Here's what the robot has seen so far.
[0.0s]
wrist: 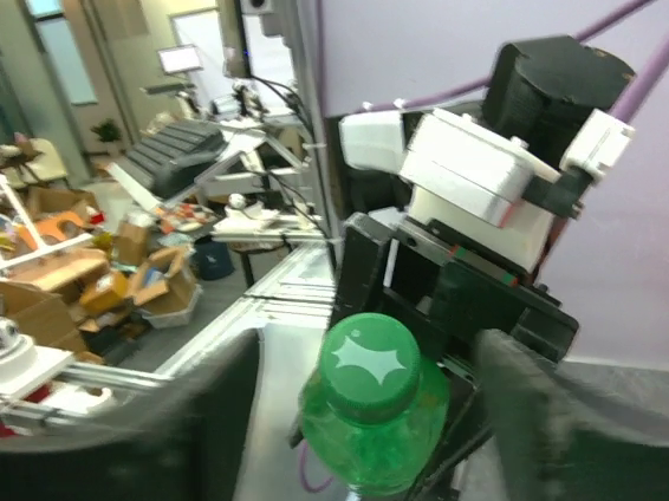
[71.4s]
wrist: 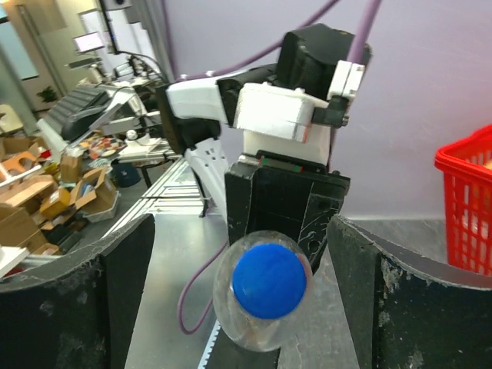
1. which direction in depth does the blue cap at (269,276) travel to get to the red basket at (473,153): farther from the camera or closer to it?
Farther.
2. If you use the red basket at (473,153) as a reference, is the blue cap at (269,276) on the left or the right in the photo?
Left.
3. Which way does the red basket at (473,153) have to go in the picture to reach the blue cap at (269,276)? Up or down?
Down.
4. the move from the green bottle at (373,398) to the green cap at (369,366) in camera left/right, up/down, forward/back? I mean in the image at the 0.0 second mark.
0.1 inches left, 0.3 inches up and 0.2 inches forward.
